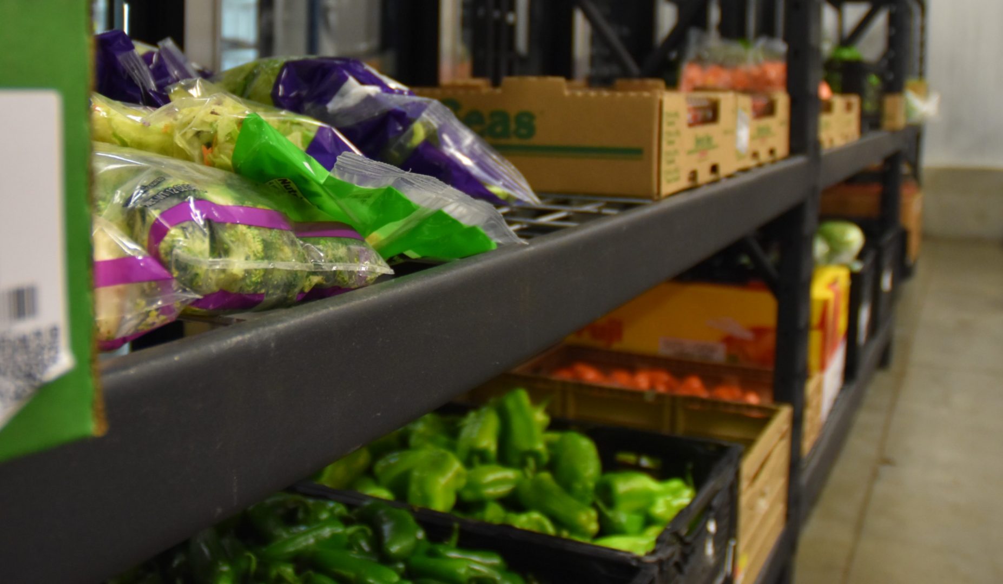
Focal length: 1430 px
nearest pick (the green plastic bag at column 375, row 197, the black plastic crate at column 860, row 310): the green plastic bag
